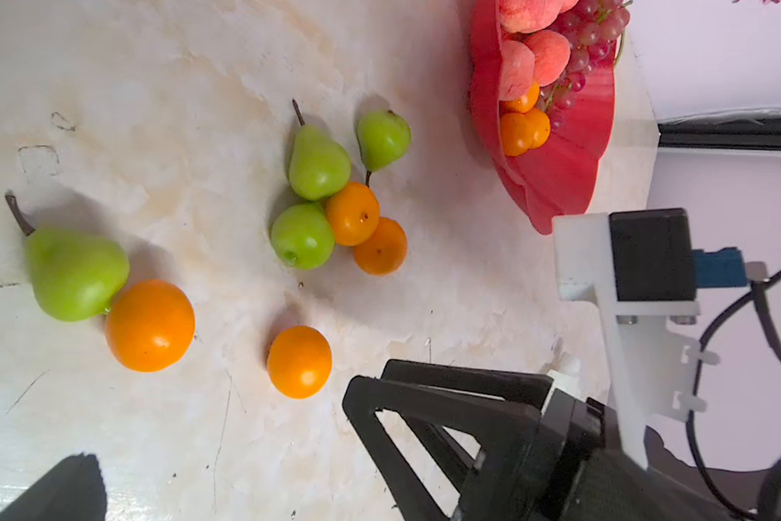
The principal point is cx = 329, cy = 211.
Please provide the x, y, z coordinates, in m, of the pear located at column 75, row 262 in a frame centered at the closed fingertips of the gripper and aligned with the camera (x right, y down, z forward).
-0.088, -0.030, 0.077
